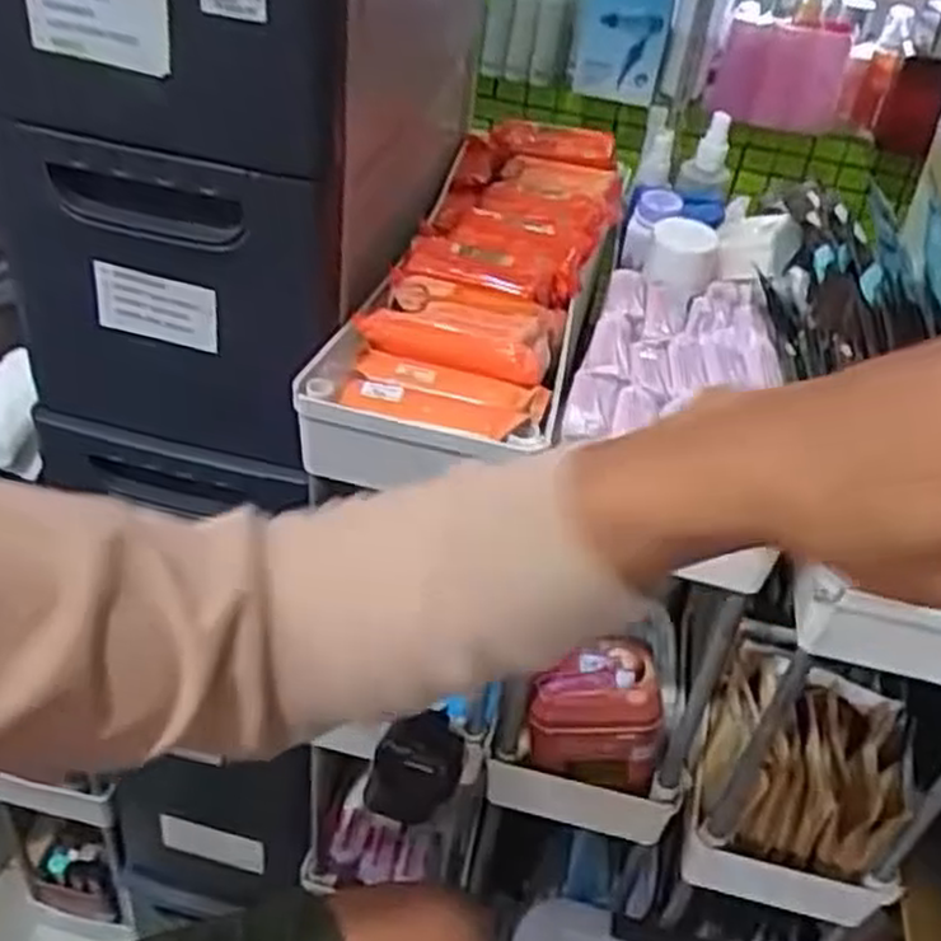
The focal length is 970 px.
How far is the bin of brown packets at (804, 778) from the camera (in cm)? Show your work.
Edges: (798, 649), (728, 896)
Physical span ~ 17.7 cm
Apparent span = sqrt((798 - 728)**2 + (896 - 649)**2) = 257 px
Distance = focal length * physical span / apparent span = 970 * 17.7 / 257 = 66.8 cm
